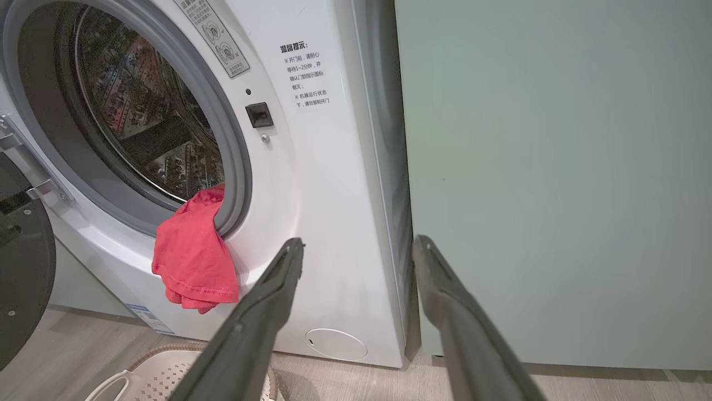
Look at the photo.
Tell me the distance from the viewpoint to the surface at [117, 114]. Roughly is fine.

About 512 mm.

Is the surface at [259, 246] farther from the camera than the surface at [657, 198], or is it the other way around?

The surface at [259, 246].

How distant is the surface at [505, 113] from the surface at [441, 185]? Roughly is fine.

About 79 mm.

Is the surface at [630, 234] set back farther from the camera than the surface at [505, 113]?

Yes.

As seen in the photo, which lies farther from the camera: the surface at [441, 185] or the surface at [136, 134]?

The surface at [136, 134].

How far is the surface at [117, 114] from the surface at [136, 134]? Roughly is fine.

About 47 mm.

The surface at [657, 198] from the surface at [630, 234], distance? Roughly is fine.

About 42 mm.

